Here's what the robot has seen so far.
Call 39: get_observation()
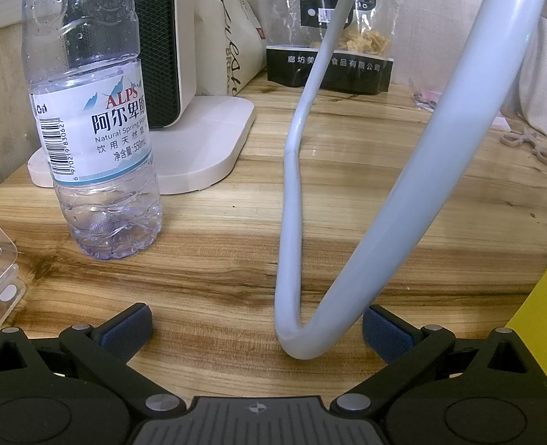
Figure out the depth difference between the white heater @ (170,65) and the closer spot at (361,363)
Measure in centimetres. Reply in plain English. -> Roughly 10.4 cm.
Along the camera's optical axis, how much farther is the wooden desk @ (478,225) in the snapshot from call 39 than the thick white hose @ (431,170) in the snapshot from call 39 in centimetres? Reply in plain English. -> About 16.7 cm.
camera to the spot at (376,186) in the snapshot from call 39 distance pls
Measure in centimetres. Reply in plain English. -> Looks like 27.2 cm.
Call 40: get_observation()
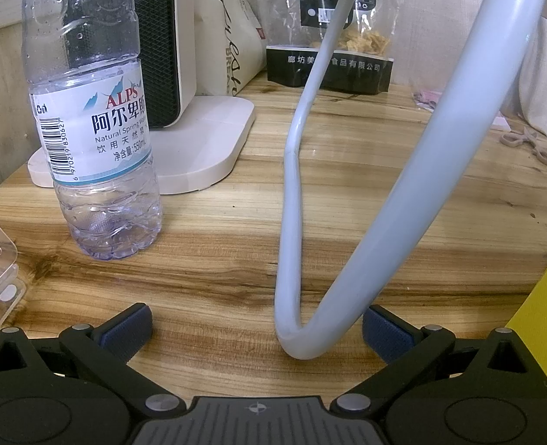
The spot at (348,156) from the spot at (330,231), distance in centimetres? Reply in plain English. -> My estimate is 12.6 cm.
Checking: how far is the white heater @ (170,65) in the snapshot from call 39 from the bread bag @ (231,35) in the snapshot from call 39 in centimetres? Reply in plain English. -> 20.4 cm or so.
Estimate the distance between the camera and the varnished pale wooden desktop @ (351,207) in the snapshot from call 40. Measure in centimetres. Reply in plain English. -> That's 24.3 cm.
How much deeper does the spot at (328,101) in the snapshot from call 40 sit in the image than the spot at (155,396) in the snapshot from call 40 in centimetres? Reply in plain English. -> Roughly 40.9 cm farther from the camera.
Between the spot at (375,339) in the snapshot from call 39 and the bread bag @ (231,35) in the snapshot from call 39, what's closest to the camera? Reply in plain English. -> Pretty sure it's the spot at (375,339) in the snapshot from call 39.
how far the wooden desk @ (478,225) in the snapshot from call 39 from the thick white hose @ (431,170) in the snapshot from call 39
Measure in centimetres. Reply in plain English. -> Just about 21.6 cm.
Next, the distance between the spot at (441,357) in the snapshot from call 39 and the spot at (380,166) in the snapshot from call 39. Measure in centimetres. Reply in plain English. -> Roughly 24.7 cm in a straight line.
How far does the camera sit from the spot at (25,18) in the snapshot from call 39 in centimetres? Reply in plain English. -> It's about 9.5 cm away.
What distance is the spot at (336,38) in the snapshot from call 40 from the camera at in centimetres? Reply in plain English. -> Its depth is about 25.4 cm.
